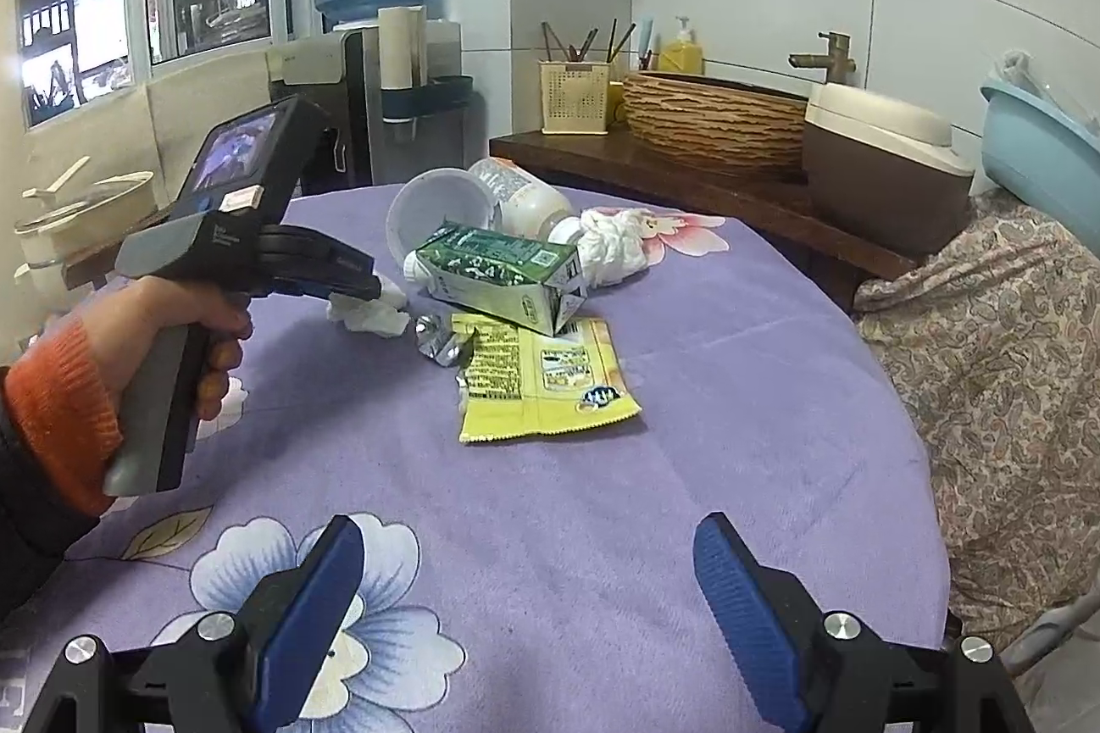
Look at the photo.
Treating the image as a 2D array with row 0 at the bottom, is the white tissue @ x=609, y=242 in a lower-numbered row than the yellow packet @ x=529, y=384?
no
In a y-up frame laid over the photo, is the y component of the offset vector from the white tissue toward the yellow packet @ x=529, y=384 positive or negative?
negative
